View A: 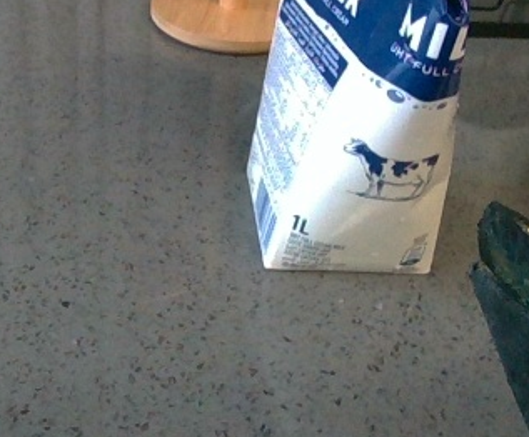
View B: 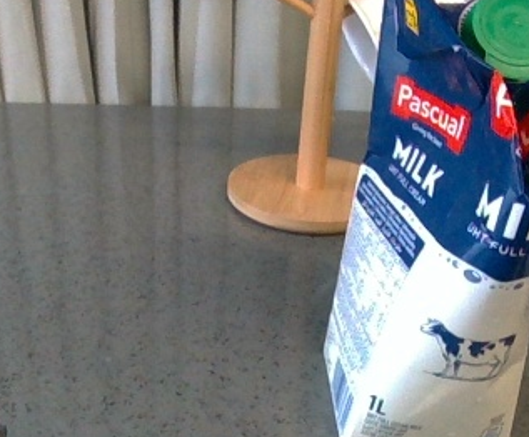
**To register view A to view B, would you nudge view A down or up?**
down

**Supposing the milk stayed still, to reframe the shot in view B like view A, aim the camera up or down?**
down

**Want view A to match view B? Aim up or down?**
up

